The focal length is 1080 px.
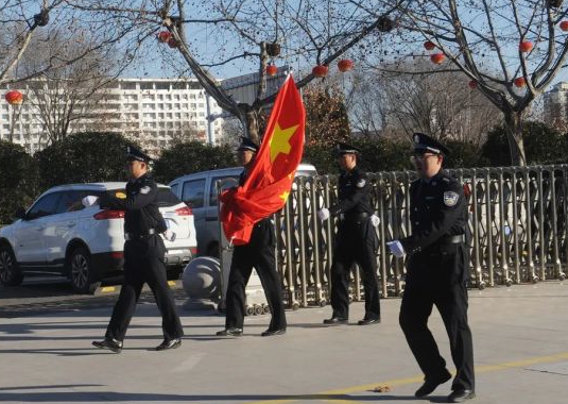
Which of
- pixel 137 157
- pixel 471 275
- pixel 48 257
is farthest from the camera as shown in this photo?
pixel 48 257

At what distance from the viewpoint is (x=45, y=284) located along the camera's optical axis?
18.9 meters

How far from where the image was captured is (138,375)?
29.8 feet

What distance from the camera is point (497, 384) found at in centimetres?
822

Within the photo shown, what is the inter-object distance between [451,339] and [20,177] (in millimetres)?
18492

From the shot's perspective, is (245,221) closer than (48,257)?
Yes

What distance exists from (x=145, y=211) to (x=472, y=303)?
4.80 m

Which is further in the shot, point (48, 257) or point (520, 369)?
point (48, 257)

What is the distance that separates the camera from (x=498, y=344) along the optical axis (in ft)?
33.1

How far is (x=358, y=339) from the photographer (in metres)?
10.6

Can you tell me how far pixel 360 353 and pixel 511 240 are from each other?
224 inches

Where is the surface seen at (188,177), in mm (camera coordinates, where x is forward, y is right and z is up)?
(19198, -1700, 444)

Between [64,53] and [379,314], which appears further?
[64,53]

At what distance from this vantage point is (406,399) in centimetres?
777

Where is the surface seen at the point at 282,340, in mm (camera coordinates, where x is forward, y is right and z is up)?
(10725, -11, -1381)

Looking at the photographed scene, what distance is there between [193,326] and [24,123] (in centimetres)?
5225

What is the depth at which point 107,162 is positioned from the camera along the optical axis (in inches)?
975

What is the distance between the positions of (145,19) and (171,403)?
11.4 meters

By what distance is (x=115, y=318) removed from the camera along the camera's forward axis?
10252mm

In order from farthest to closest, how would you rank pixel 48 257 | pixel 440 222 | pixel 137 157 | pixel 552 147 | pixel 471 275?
pixel 552 147
pixel 48 257
pixel 471 275
pixel 137 157
pixel 440 222

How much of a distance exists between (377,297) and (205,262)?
2587 millimetres

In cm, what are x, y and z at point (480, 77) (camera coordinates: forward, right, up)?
(1887, 344, 218)

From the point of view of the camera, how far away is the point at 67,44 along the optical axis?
1916 cm
